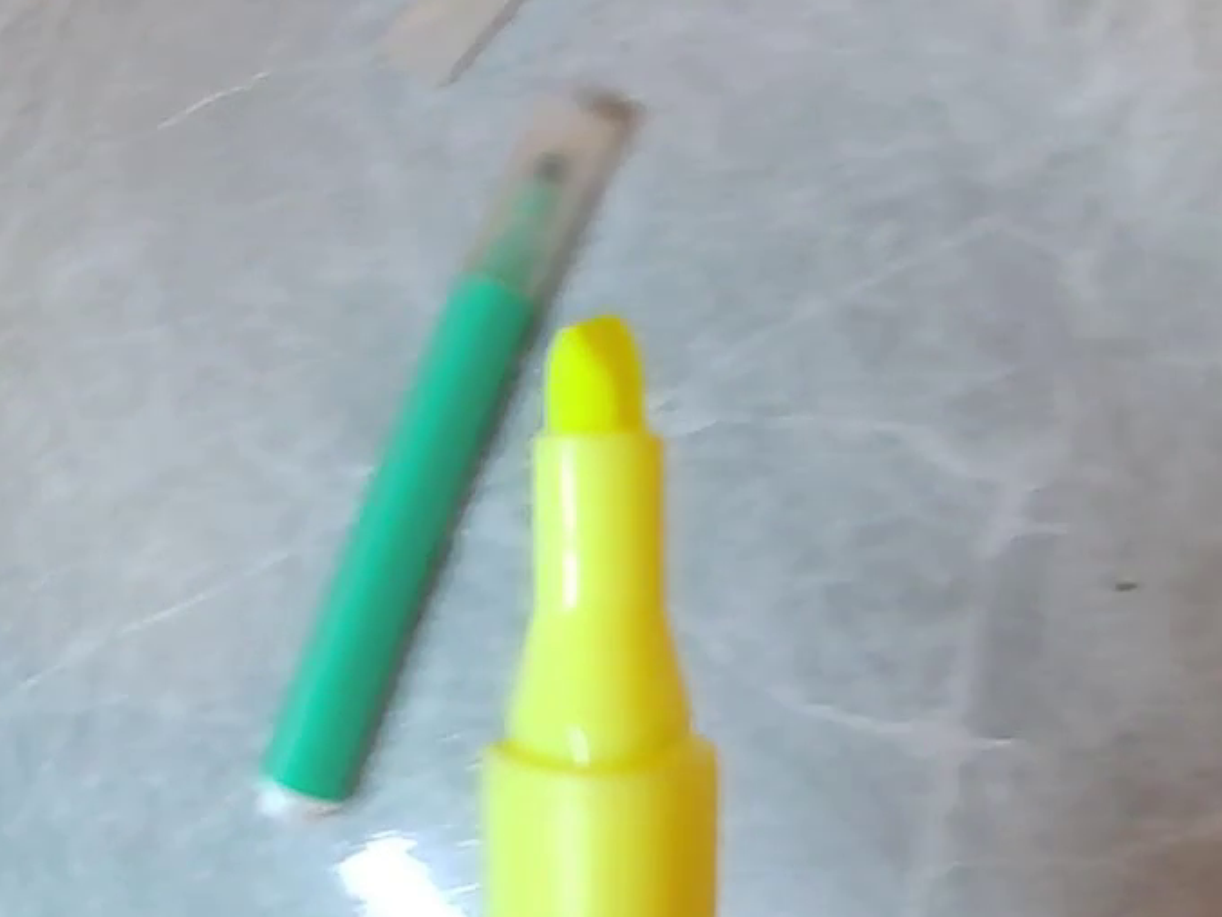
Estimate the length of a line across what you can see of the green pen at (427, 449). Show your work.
Actual span ≈ 1.6 cm
Endpoints: (390, 434), (475, 470)
Span in the image = √((475 - 390)² + (470 - 434)²) = 92 px
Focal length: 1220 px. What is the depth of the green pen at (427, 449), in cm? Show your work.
Depth = focal length × actual span / span in the image = 1220 × 1.6 / 92 = 21.2 cm
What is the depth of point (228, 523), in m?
0.228
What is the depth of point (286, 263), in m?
0.235
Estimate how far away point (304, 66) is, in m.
0.246
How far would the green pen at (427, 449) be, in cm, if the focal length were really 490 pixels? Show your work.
Depth = focal length × actual span / span in the image = 490 × 1.6 / 92 = 8.5 cm
